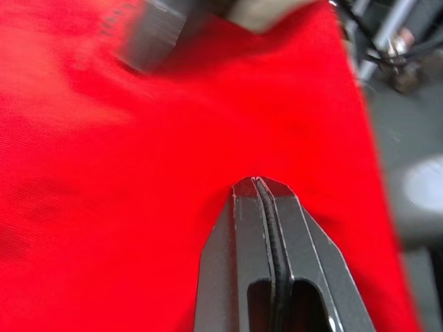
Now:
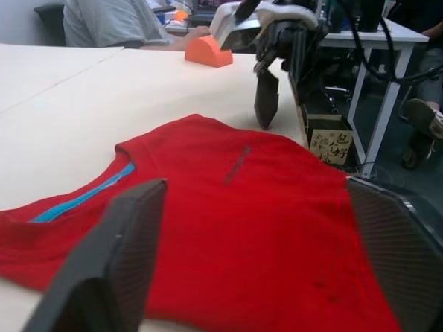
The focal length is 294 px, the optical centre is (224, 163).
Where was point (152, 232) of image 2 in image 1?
on the gripper
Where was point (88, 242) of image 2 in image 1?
on the gripper
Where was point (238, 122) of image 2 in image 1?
out of view
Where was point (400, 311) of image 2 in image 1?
on the gripper
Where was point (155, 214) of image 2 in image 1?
on the gripper
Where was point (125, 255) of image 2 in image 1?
on the gripper
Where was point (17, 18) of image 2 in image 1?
out of view
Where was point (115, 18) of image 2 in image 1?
out of view
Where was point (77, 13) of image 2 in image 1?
out of view
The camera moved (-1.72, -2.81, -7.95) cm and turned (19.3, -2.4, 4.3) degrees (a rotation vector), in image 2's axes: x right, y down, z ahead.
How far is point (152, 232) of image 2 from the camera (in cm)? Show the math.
In image 1: it moves with the camera, so can't triangulate
Depth ≈ 8.2 cm
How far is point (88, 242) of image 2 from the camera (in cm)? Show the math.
In image 1: it moves with the camera, so can't triangulate
Depth ≈ 6.3 cm
